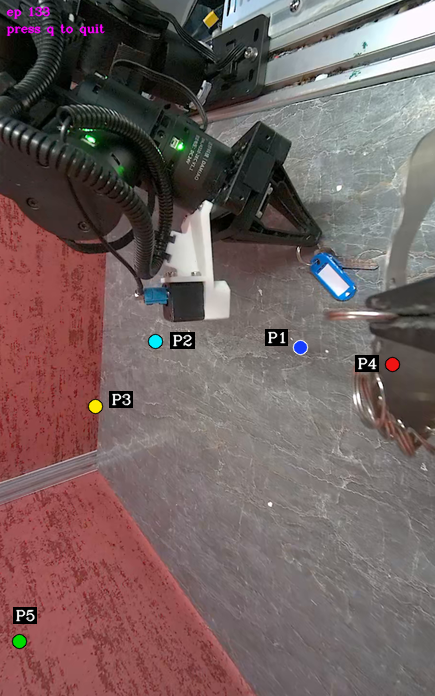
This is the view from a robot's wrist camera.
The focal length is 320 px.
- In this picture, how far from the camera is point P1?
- 13.2 inches
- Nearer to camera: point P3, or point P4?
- Point P4
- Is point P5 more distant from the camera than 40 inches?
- Nope
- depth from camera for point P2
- 21.1 inches
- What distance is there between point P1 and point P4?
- 3.3 inches
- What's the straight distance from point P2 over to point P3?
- 14.6 inches
